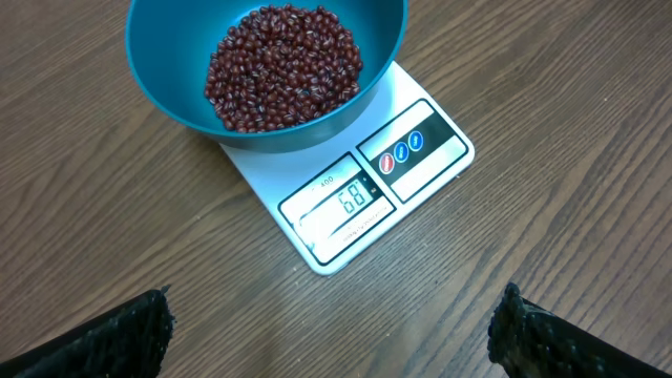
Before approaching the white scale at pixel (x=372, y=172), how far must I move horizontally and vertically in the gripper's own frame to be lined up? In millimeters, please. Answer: right 26 and down 28
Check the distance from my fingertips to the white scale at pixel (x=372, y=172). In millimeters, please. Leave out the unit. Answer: 166
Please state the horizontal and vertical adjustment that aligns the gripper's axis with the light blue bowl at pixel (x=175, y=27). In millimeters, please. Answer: left 112 and up 70
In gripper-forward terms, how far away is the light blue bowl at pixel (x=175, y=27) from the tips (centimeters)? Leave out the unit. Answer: 18.9
